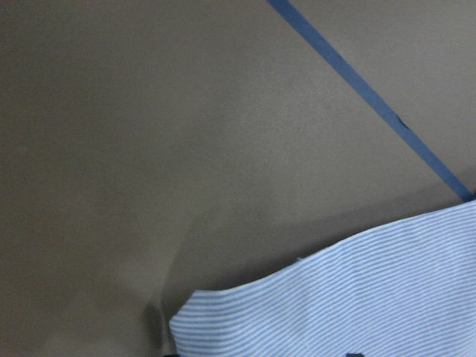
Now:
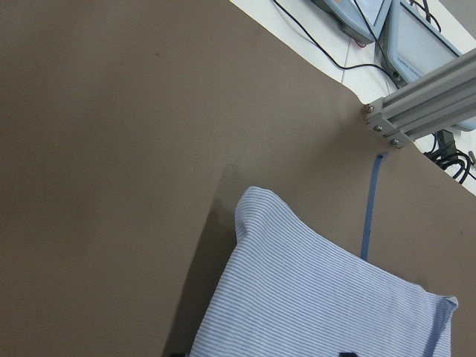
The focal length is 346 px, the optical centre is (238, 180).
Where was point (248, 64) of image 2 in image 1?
out of view
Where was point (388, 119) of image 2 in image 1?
out of view
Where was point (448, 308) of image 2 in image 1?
out of view
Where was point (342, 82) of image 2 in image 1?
out of view
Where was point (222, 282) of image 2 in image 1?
out of view
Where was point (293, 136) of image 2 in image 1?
out of view
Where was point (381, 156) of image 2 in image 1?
out of view
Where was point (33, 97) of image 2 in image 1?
out of view
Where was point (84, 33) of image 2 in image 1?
out of view
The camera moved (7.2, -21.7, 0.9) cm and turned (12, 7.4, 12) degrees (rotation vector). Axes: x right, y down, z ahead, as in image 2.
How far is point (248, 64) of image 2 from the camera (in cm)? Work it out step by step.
In image 1: out of view, so can't triangulate
Estimated depth ≈ 35.8 cm
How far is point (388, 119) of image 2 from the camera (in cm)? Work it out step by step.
In image 1: out of view, so can't triangulate
Estimated depth ≈ 41.5 cm
